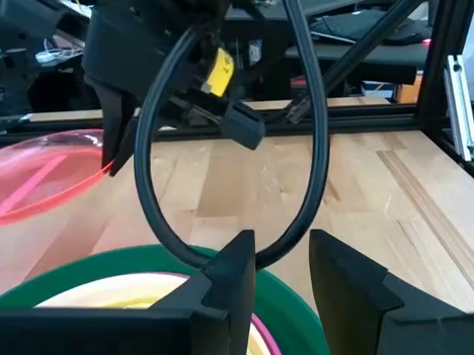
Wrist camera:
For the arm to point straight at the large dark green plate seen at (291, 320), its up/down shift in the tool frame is 10.0 cm down.
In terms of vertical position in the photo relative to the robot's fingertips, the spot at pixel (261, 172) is further up.
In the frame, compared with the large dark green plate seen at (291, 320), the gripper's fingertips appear higher.
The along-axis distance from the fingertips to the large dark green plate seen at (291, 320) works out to 7.4 cm.
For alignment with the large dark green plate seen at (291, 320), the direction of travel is right.
